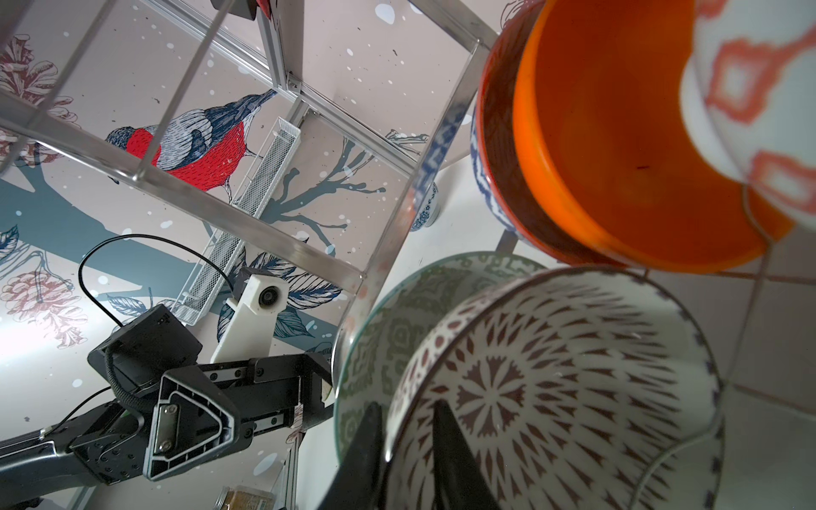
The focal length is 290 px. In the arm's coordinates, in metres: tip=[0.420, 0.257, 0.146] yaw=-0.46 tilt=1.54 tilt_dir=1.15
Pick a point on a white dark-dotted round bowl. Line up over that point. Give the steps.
White dark-dotted round bowl: at (570, 369)
Where the gripper would land: (557, 485)
Error right in the image ≈ 0.033 m
Error up in the image ≈ 0.025 m
Image right, in the arm's axes = (cos(yaw), sin(yaw)) = (cos(-0.46), sin(-0.46)) = (0.896, -0.444)
Image up, in the arm's axes = (-sin(yaw), cos(yaw)) = (0.444, 0.896)
Move = error right · image right + error up · image up = 0.033 · (0.896, -0.444) + 0.025 · (0.444, 0.896) = (0.041, 0.008) m
Target = tip + move = (0.420, 0.257) + (0.041, 0.008) = (0.461, 0.265) m
Length of the move = √(0.041² + 0.008²) = 0.042 m
Lined up before the move (within 0.02 m)? 0.042 ≥ 0.02, so no
